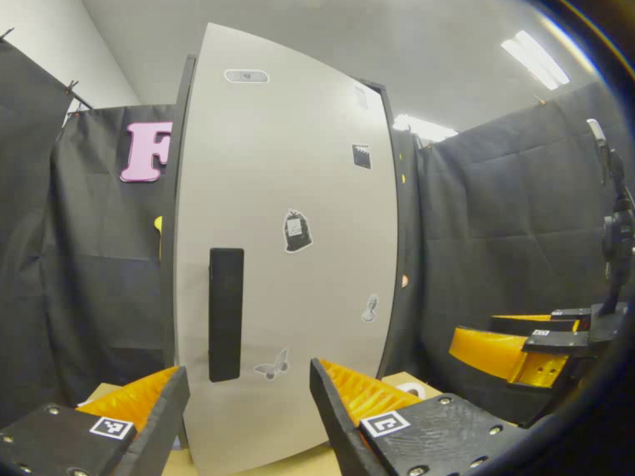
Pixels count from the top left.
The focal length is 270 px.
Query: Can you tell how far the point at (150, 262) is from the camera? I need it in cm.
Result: 88.5 cm
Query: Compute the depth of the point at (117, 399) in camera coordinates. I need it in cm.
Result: 7.4 cm
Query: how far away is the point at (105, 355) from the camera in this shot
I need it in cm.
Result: 74.4 cm
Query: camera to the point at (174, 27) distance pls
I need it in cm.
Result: 137.8 cm
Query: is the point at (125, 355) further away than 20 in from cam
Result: Yes
